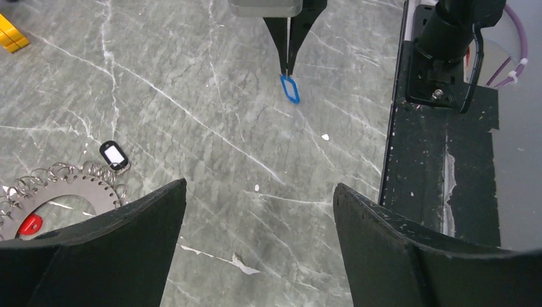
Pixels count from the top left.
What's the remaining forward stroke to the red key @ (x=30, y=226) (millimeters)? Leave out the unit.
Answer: 47
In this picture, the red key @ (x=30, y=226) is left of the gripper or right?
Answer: left
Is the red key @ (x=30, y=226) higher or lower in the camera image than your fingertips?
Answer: lower
